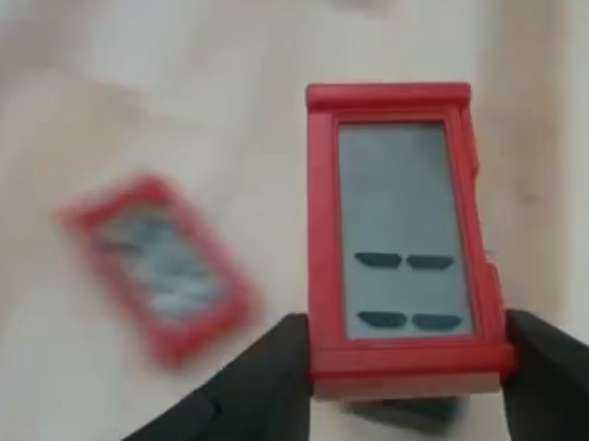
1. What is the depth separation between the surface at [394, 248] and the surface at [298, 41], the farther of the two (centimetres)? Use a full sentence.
From the viewpoint, the surface at [298, 41] is farther than the surface at [394, 248] by approximately 17 centimeters.
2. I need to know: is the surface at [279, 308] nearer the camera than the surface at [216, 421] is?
Nope
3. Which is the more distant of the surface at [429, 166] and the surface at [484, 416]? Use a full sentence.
Of the surface at [429, 166] and the surface at [484, 416], the one with the larger depth is the surface at [484, 416].
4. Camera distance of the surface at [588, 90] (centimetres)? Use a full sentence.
Seen from the camera, the surface at [588, 90] lies at a depth of 26 centimeters.
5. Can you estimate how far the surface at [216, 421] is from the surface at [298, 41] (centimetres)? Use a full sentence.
distance from the surface at [298, 41] to the surface at [216, 421] is roughly 23 centimeters
